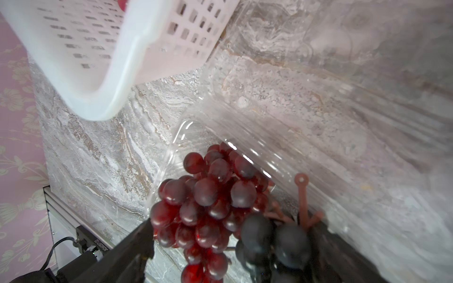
**Question:** What is the separation between the fingertips and the part-filled container near (171, 151)?
1. 1.9 in
2. 5.6 in
3. 3.3 in
4. 9.4 in
**Answer:** 2

